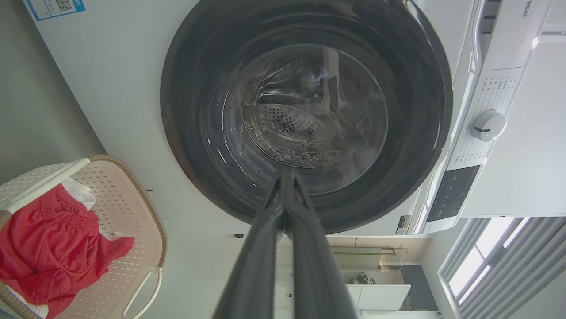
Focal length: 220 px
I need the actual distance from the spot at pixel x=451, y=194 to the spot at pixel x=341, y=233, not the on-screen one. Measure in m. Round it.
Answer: 0.28
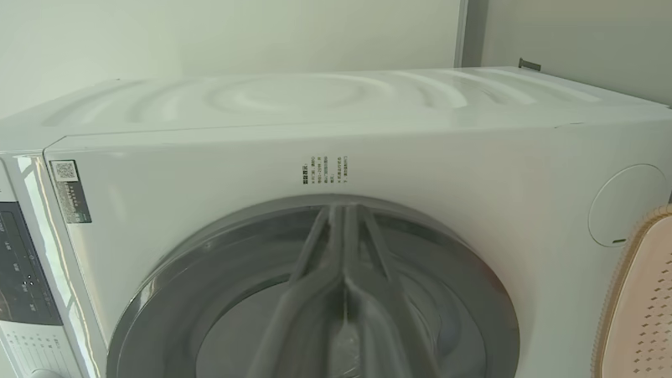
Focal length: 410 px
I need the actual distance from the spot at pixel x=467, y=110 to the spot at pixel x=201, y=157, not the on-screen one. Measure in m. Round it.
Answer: 0.30
